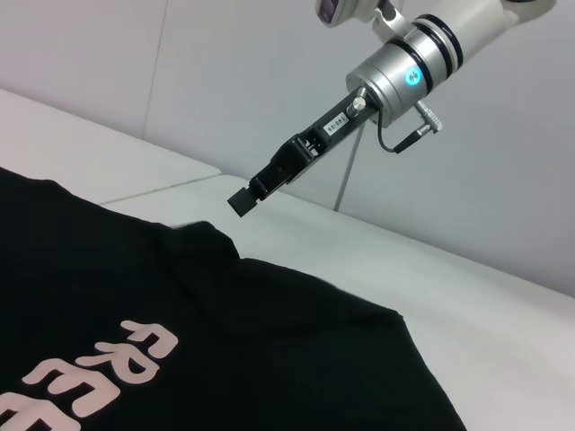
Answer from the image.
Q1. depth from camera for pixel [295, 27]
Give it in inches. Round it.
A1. 31

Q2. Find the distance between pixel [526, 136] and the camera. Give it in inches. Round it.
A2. 29

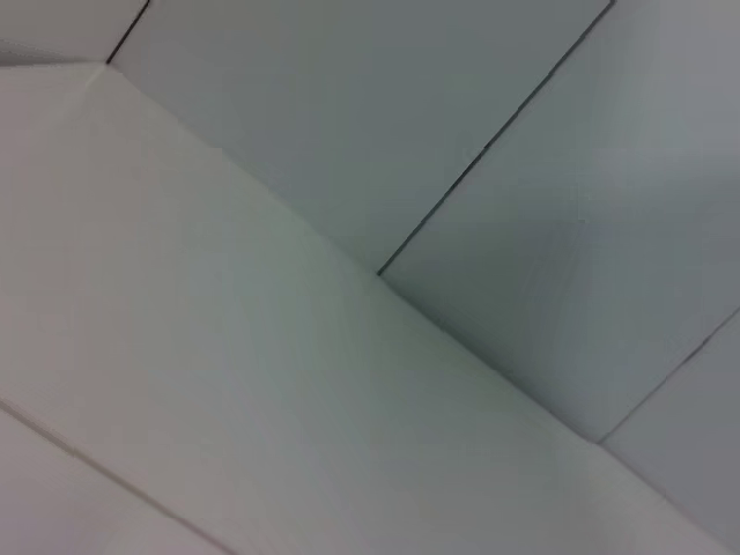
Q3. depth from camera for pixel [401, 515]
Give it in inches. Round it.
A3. 16

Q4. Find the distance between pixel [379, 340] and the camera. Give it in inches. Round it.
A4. 25

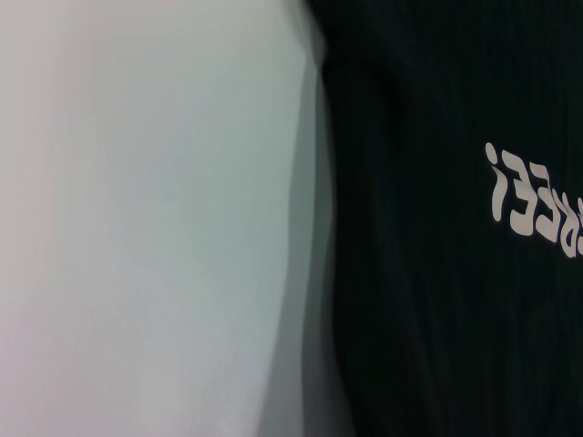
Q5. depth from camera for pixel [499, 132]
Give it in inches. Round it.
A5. 13

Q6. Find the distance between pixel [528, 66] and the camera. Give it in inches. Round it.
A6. 16

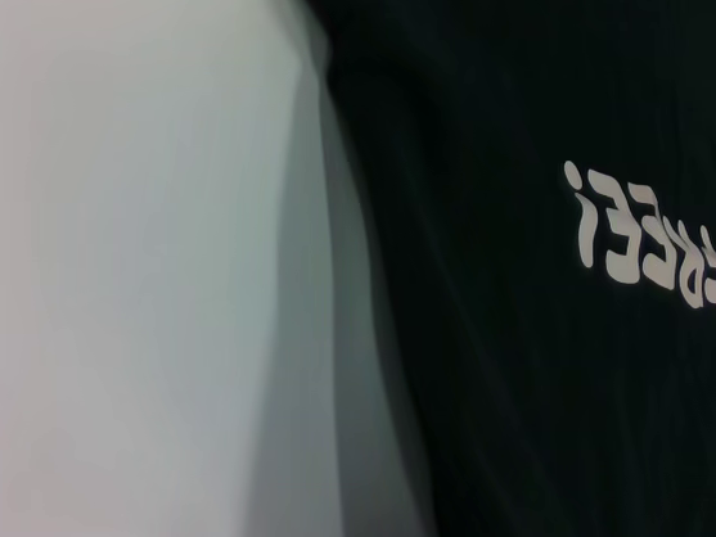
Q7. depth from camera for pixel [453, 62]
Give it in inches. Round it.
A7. 11

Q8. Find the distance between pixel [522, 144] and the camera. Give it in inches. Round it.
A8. 12

